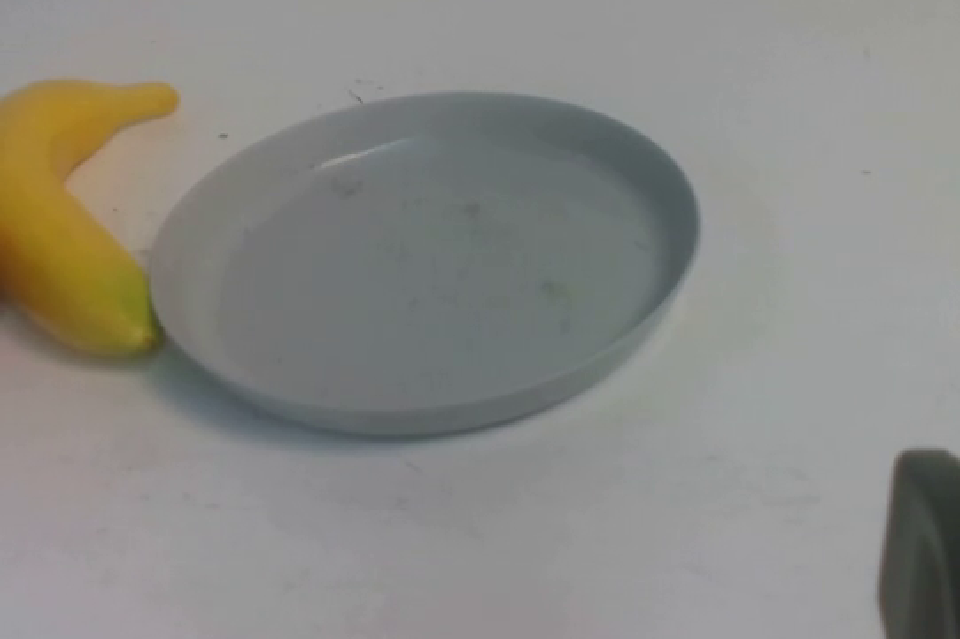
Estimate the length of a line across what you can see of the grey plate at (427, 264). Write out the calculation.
Real span ~ 19.3 cm
Edge pixels: (159, 315), (698, 214)
Apparent span = sqrt((698 - 159)**2 + (315 - 214)**2) = 548 px
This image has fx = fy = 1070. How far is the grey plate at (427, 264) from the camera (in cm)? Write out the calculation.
Distance from the camera = focal length * real span / apparent span = 1070 * 19.3 / 548 = 37.7 cm
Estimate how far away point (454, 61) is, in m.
0.527
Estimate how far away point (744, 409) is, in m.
0.338
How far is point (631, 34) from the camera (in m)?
0.545
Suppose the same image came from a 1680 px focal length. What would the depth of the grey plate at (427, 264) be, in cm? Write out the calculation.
Distance from the camera = focal length * real span / apparent span = 1680 * 19.3 / 548 = 59.2 cm
